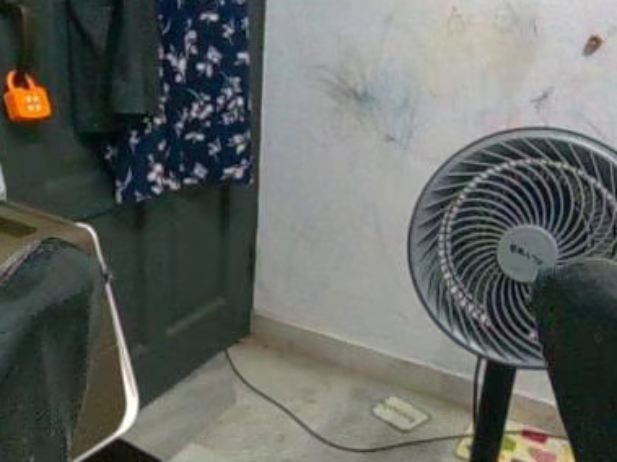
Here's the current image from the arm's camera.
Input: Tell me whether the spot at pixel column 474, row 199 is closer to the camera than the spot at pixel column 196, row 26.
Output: yes
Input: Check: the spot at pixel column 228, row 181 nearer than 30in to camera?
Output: no
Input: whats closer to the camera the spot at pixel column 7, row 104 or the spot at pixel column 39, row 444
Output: Pretty sure it's the spot at pixel column 39, row 444.
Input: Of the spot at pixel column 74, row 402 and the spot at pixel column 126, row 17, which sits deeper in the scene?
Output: The spot at pixel column 126, row 17, by depth.
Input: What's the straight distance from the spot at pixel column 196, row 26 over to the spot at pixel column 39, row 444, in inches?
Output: Roughly 53.2in in a straight line.
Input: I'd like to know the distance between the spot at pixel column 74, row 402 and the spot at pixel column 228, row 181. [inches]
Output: About 55.5in, straight-line.
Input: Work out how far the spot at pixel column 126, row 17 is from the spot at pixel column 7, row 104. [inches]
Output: I get 9.7in.
